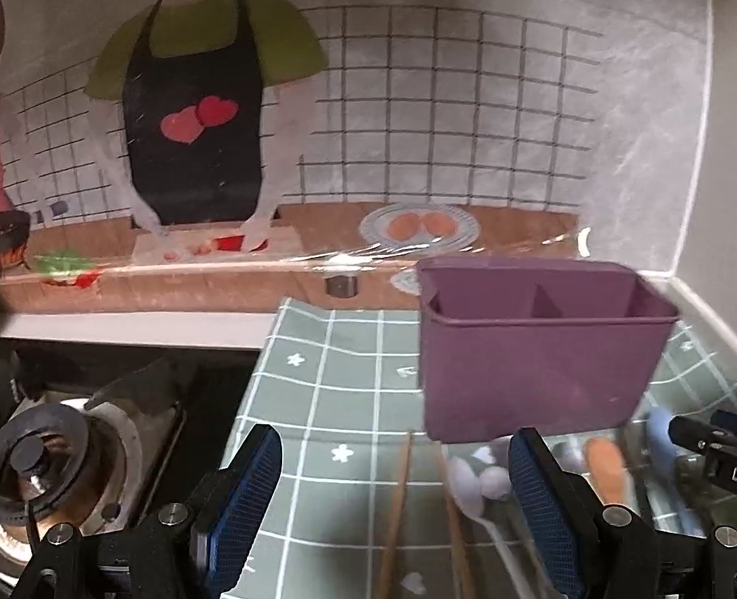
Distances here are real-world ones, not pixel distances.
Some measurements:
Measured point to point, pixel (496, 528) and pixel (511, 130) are 0.334 m apart.
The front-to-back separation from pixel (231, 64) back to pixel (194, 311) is 0.117 m.
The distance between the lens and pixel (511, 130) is 0.352 m.
